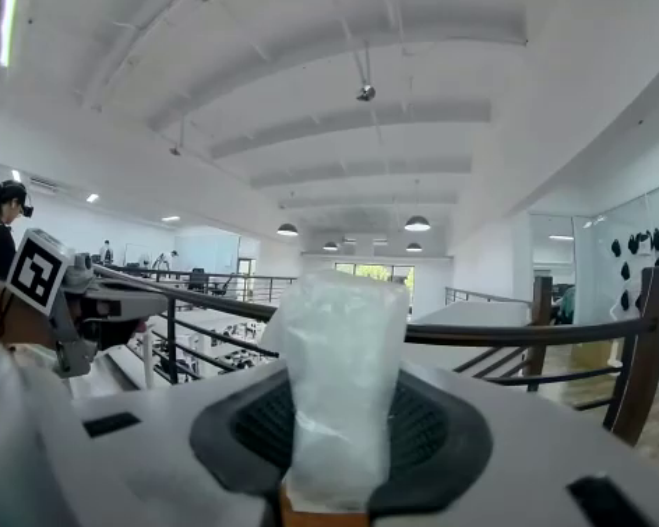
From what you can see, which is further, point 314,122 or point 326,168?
point 326,168

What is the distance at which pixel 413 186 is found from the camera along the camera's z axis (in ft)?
15.666

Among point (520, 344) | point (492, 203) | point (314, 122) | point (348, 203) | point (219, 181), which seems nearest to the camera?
point (520, 344)

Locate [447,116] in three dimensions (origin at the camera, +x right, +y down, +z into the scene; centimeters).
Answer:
(174.1, -218.9, 244.7)

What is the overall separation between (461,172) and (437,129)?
4.176 ft

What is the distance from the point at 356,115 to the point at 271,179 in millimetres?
2941

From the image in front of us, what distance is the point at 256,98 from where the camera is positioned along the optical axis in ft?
8.508

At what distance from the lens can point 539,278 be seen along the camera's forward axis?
4.976 feet

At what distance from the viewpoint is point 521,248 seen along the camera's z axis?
2404mm

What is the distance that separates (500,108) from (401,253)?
504.7 cm

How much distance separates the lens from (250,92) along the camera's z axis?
97.23 inches

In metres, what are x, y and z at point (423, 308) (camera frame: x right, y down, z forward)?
(2.989, 1.468, 6.330)

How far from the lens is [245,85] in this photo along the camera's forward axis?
2109 mm

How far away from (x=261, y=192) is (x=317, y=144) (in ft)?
8.272

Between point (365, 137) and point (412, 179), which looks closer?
point (365, 137)

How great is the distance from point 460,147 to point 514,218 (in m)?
1.728

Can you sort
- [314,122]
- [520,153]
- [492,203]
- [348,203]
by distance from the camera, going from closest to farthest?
1. [520,153]
2. [492,203]
3. [314,122]
4. [348,203]

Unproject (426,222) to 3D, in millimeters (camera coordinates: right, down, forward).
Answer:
(1850, -763, 3728)

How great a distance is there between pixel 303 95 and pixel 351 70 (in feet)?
2.727

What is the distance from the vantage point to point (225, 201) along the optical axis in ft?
16.121

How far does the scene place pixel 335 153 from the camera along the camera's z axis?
4.019 m

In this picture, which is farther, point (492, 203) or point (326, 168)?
point (326, 168)

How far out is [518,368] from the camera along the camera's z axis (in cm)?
153.9
